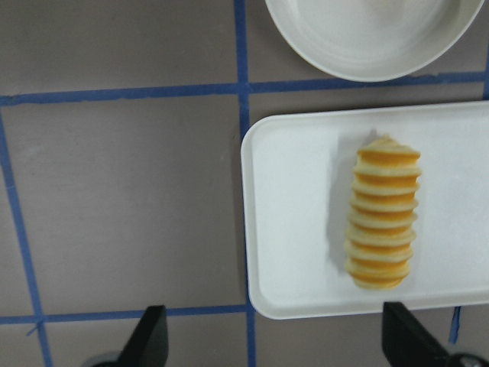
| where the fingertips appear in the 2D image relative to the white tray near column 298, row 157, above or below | below |
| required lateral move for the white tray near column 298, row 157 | right |
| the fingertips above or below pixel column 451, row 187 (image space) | below |
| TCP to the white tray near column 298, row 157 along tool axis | 8.0 in |
